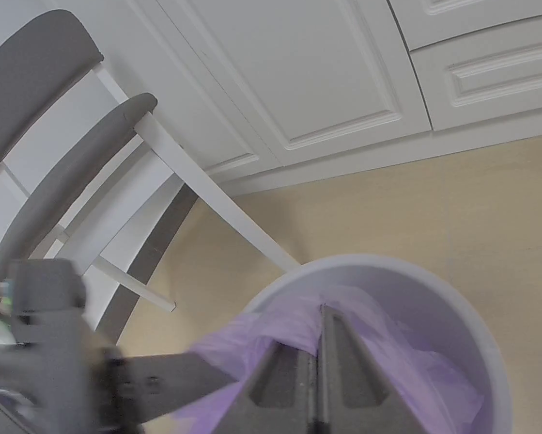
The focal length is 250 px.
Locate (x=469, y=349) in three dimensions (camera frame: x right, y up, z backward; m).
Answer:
(0.118, -0.088, -0.118)

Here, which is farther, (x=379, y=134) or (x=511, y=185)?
(x=379, y=134)

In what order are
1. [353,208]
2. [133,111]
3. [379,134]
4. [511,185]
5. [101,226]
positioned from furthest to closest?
[353,208] → [379,134] → [511,185] → [101,226] → [133,111]

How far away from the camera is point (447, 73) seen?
32.2 cm

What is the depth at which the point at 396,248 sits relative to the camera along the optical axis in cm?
43.0

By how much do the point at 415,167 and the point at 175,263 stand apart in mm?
836

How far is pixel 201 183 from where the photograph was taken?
30.2 centimetres

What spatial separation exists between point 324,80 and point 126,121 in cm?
37.0

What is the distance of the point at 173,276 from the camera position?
852 millimetres

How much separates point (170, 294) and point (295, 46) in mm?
785

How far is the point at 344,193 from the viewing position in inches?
23.80

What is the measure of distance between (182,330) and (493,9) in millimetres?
949

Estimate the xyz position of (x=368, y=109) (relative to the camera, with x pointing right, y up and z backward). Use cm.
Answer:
(19.5, 21.5, -45.1)

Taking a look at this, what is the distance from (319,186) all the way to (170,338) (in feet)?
1.958

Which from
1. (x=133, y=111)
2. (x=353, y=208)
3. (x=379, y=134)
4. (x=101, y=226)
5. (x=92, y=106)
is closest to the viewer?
(x=133, y=111)

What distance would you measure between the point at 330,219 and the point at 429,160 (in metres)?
0.274

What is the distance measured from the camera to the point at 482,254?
317mm

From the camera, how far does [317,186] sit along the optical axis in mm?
687

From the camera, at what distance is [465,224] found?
0.362 meters

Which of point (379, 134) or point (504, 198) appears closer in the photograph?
point (504, 198)

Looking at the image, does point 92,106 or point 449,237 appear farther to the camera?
point 92,106

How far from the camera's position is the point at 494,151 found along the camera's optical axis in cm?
38.5

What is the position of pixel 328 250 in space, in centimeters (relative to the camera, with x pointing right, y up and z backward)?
(12.2, -7.4, -53.4)
